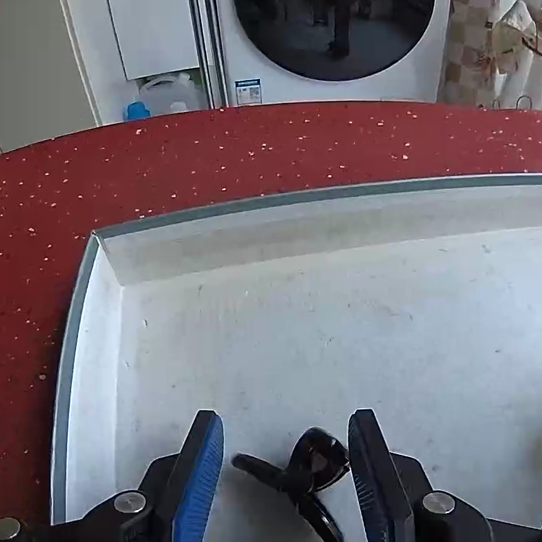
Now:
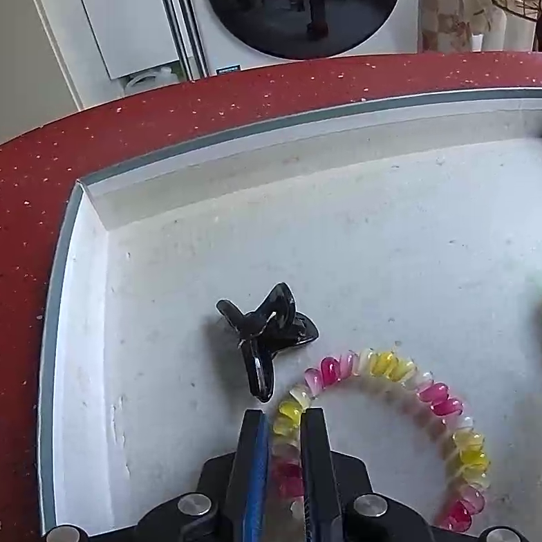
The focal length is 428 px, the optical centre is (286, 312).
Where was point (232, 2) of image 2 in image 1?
[257, 12]
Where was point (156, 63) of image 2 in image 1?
[175, 68]
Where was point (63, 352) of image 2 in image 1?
[76, 447]
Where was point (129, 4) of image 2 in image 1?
[154, 4]
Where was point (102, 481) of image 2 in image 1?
out of view
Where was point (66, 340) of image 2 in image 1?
[78, 432]
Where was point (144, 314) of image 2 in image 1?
[161, 397]
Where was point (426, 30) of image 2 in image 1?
[450, 61]
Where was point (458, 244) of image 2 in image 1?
[498, 349]
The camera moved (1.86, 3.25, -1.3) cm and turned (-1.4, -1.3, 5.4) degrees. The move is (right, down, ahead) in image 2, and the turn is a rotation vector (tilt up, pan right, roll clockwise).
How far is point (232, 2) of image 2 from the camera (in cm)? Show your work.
Match in image 1: (257, 12)
Lens distortion: too large to triangulate
Estimated depth ≈ 85.0 cm
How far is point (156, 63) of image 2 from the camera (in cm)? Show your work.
Match in image 1: (175, 68)
Lens distortion: too large to triangulate
Estimated depth ≈ 97.8 cm
